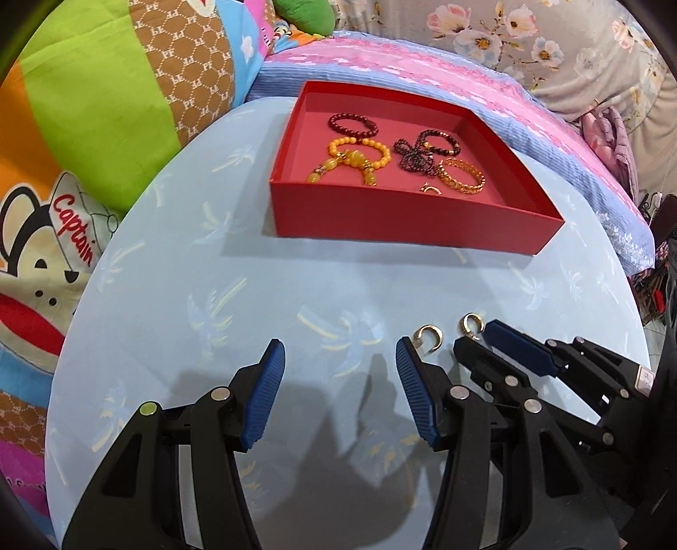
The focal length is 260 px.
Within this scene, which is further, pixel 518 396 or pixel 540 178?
pixel 540 178

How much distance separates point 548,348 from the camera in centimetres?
11.1

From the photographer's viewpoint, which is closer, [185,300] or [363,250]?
[185,300]

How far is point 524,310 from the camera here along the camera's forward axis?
168 mm

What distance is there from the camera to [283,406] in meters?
0.12

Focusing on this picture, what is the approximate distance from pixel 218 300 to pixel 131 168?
7.23 inches

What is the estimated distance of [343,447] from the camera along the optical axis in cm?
11.3

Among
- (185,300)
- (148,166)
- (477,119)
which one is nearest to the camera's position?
(185,300)

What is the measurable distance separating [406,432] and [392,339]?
0.06m

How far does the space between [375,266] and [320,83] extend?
0.872 ft

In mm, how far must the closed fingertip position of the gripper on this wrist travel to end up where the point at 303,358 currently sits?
23

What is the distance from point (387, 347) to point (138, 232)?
0.693 feet

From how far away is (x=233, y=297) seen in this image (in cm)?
15.2

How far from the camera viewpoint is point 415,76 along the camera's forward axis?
0.41 m

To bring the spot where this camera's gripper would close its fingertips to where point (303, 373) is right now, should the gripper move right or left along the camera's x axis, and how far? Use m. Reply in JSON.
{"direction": "left", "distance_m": 0.019}

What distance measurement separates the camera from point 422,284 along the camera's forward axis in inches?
6.74

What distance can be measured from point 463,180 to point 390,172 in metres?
0.09

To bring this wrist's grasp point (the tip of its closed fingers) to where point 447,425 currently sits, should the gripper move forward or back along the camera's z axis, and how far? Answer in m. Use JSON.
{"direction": "back", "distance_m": 0.065}

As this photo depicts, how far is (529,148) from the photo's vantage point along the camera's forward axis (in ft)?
1.20

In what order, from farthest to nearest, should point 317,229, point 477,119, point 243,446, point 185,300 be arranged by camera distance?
point 477,119 → point 317,229 → point 185,300 → point 243,446

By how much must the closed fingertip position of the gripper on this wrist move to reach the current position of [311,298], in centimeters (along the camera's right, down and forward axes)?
(-1.6, -2.0, 2.7)

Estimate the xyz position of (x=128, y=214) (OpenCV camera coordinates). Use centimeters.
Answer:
(-19.3, -5.6, 17.8)

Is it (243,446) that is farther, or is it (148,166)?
(148,166)

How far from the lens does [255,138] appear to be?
256 mm

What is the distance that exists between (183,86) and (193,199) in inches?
6.47

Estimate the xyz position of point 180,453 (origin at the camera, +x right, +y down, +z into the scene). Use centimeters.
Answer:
(-8.6, 9.7, 9.7)

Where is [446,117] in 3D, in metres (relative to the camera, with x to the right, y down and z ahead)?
(0.157, -0.228, 0.305)
